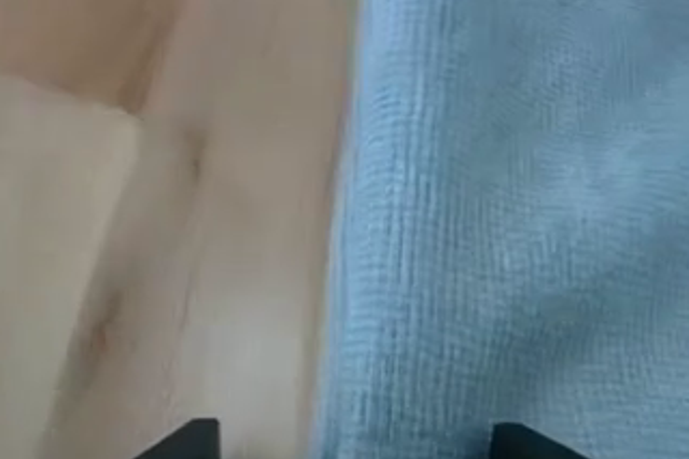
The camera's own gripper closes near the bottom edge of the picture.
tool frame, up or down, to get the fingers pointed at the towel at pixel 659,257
up
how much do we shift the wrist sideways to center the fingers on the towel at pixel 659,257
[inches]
2.4 in to the right
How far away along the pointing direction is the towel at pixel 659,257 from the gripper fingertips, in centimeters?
3.7 cm
